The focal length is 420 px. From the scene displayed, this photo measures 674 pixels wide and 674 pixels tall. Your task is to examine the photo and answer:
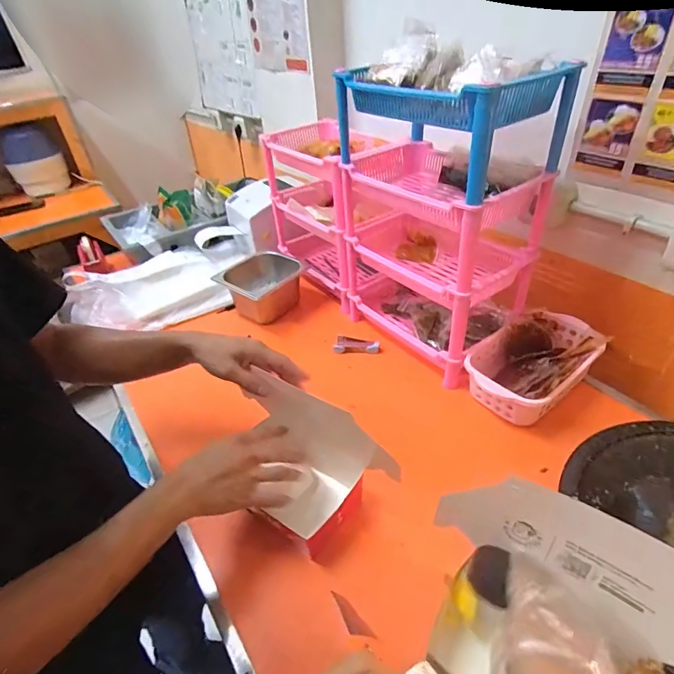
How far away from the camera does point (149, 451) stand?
704mm

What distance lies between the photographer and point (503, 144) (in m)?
0.636

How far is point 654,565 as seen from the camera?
0.375 metres

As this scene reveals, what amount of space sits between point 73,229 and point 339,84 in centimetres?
122.1

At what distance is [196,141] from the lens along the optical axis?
7.099 ft

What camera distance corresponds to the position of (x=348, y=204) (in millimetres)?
759

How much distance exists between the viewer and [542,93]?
52.6 centimetres

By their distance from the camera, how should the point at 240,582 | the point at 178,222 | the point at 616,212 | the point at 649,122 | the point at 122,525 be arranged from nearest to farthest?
the point at 122,525, the point at 240,582, the point at 649,122, the point at 616,212, the point at 178,222

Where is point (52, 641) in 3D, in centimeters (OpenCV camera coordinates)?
(-24.6, 26.3, 36.5)

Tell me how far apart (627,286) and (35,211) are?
1918 mm

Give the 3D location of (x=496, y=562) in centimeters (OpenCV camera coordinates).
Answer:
(16.4, 23.1, 43.4)

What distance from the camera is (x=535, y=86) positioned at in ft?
1.667

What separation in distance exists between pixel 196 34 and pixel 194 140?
68.1cm

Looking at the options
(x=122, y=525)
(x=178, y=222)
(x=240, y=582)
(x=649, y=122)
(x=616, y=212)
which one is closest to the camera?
(x=122, y=525)

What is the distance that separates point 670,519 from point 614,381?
43.0 cm

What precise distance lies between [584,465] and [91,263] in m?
1.127

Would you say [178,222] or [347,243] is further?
[178,222]

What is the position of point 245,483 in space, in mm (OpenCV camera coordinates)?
(-109, 175, 503)

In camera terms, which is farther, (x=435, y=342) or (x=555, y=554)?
(x=435, y=342)

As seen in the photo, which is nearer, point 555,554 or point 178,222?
point 555,554

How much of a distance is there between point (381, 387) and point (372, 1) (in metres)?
0.817

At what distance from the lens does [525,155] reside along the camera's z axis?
0.642m

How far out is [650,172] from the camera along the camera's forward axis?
648mm
